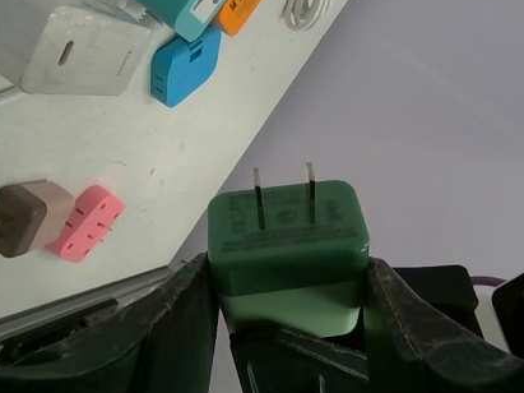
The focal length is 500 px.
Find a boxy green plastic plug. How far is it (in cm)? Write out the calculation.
Pixel: (287, 244)
Edges: (208, 250), (367, 250)
Span in pixels = 367 - 208 = 159 px
True span ≈ 4.0 cm
Depth = focal length * true span / span in pixels = 500 * 4.0 / 159 = 12.6 cm
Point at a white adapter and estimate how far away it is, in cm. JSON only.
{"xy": [52, 35], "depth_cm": 13.9}
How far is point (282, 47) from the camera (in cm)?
61.1
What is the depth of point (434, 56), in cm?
78.4
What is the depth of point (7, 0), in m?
0.14
